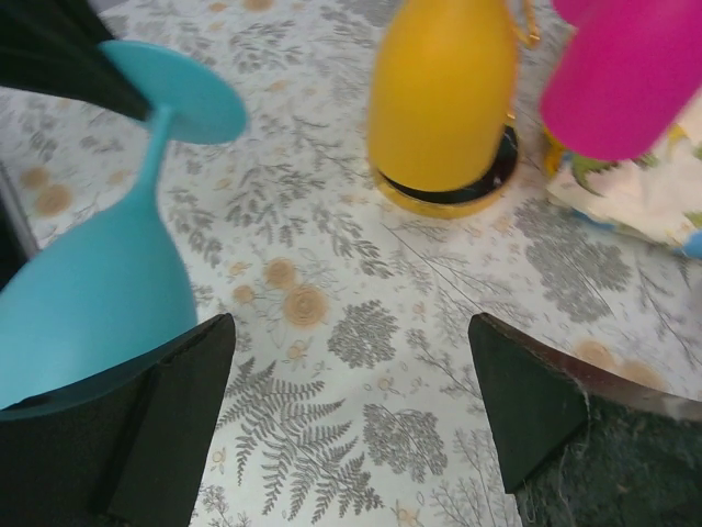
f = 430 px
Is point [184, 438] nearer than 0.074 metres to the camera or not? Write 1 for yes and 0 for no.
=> 0
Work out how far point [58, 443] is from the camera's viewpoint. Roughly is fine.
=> 0.06 metres
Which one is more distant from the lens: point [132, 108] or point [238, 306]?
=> point [238, 306]
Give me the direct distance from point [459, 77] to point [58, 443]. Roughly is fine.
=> 0.20 metres
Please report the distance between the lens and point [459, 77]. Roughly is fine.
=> 0.20 metres
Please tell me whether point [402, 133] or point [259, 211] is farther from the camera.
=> point [259, 211]
